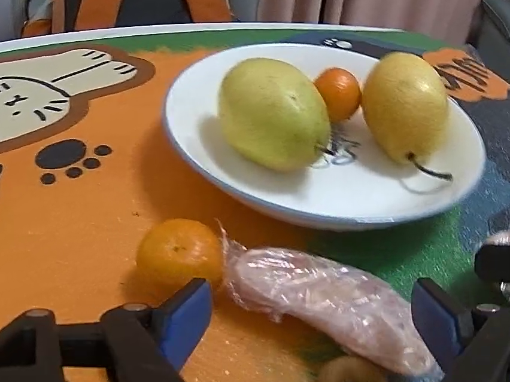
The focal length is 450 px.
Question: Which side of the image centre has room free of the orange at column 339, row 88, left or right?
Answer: left

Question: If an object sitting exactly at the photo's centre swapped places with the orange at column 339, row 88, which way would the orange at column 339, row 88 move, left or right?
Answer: left

